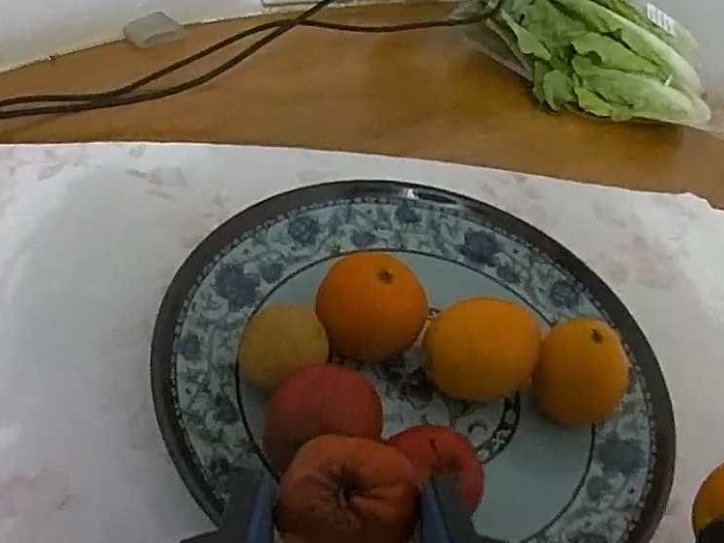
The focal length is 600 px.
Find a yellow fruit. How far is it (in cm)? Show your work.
Pixel: (281, 345)
Endpoints: (238, 365), (318, 320)
Size in the image = √((318 − 238)² + (365 − 320)²) = 92 px
True size ≈ 2.7 cm
Distance = focal length × true size / size in the image = 600 × 2.7 / 92 = 17.6 cm
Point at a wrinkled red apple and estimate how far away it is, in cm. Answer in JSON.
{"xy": [347, 514], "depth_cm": 11.3}
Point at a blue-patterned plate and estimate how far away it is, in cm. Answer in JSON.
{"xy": [642, 451], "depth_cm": 17.9}
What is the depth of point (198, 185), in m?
0.256
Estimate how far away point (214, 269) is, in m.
0.197
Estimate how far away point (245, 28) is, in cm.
38.0
